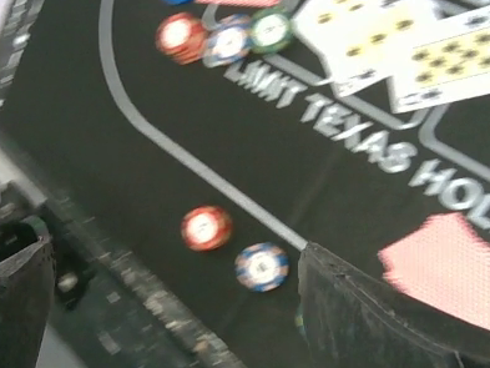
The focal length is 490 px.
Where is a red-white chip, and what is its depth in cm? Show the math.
Position in the image: (207, 226)
Endpoints: (182, 228), (231, 228)
Size in the image = 231 - 182 = 49 px
Real size ≈ 4.7 cm
Depth = focal length × real size / size in the image = 490 × 4.7 / 49 = 47.0 cm
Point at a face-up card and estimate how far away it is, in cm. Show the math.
Position in the image: (475, 53)
Endpoints: (449, 18), (466, 97)
Size in the image = √((466 - 449)² + (97 - 18)²) = 81 px
Real size ≈ 6.2 cm
Depth = focal length × real size / size in the image = 490 × 6.2 / 81 = 37.5 cm
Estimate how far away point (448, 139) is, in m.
0.364
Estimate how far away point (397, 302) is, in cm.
9.5
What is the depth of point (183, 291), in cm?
50.3
